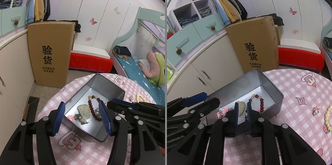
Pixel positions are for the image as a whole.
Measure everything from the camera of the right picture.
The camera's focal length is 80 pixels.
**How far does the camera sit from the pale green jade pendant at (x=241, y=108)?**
0.186 metres.

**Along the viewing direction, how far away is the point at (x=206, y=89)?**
0.655 metres.

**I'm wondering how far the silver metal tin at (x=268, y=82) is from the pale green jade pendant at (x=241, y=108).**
0.093 metres.

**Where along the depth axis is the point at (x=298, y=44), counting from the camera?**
0.883 metres.

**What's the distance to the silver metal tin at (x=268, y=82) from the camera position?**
0.151 metres.

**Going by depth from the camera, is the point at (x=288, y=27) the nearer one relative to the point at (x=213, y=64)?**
No.

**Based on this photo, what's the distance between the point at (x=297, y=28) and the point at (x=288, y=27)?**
0.153 metres.

